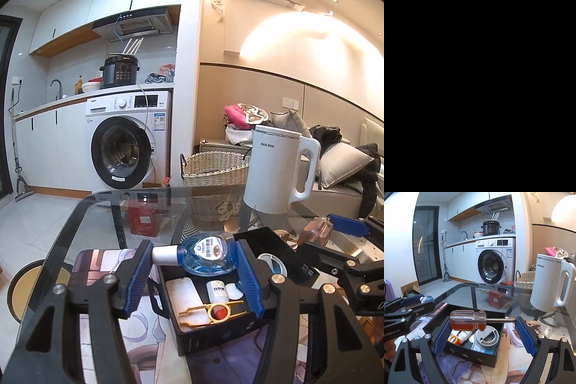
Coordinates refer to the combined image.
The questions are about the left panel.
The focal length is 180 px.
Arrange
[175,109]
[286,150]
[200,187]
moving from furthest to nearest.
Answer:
[175,109] > [200,187] > [286,150]

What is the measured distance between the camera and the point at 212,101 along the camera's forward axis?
1.507m

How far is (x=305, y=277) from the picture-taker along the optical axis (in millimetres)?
182

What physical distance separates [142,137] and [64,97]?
901 mm

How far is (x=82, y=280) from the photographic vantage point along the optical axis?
0.223 m

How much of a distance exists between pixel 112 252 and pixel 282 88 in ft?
6.068

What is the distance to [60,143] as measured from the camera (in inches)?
48.21

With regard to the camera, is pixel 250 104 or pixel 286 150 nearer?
pixel 286 150

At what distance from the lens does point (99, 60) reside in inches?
53.14

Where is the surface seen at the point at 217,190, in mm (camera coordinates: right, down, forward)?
(84, -6, 600)

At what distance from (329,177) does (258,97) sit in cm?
96.5

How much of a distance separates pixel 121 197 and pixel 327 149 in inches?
56.46

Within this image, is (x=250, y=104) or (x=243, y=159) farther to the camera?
(x=250, y=104)

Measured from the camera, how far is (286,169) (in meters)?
0.412

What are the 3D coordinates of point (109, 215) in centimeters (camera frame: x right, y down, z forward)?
(-21.1, 5.9, 42.5)

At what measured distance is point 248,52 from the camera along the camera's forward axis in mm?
1297

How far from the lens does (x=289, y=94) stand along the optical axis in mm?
1383
